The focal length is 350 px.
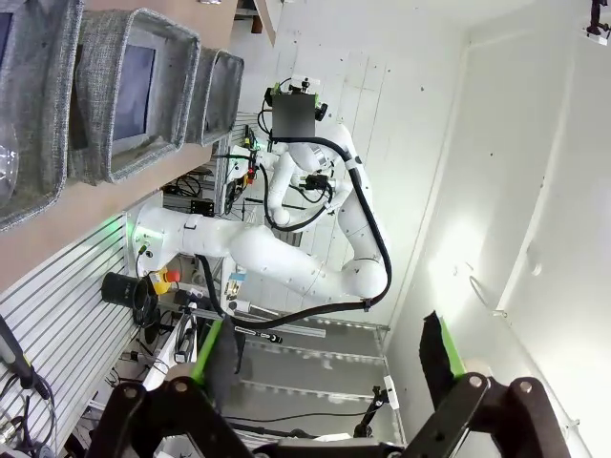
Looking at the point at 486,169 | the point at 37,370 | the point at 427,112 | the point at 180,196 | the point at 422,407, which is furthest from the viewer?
the point at 427,112

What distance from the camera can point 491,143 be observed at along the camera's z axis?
2.531 meters

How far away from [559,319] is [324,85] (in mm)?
2934

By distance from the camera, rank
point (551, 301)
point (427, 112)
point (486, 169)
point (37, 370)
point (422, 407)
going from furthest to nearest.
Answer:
point (427, 112) → point (422, 407) → point (486, 169) → point (551, 301) → point (37, 370)

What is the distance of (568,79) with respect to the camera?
1.515 m

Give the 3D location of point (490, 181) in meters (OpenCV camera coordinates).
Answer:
(1.448, -0.418, 2.498)

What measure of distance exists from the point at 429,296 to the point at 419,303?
25.1cm

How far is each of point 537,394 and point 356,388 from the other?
3699mm

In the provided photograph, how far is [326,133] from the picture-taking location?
0.918 m

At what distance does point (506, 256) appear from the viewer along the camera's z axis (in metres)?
2.143

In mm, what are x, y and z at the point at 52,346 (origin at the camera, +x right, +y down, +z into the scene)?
(-522, 229, 537)

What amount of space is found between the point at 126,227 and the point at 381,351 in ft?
12.223

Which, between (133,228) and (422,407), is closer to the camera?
(133,228)

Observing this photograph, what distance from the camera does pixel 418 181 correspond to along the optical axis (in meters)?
3.622

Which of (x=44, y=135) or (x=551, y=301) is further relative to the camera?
(x=551, y=301)

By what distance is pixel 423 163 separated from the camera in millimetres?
3543

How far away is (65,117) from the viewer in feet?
0.835

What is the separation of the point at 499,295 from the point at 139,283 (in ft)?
7.309

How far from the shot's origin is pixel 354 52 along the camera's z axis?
316.4cm

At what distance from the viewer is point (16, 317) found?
42.6cm

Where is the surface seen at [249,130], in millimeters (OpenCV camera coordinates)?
(-414, -719, 2308)

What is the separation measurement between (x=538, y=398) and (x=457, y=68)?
3.854m

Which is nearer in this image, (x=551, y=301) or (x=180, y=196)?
(x=551, y=301)
